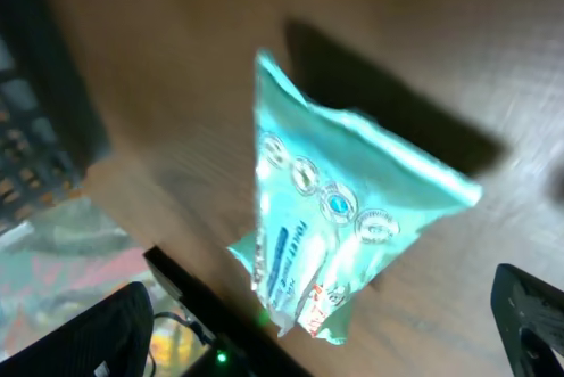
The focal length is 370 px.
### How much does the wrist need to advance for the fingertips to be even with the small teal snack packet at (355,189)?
3 cm

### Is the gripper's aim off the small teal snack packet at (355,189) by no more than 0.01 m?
no

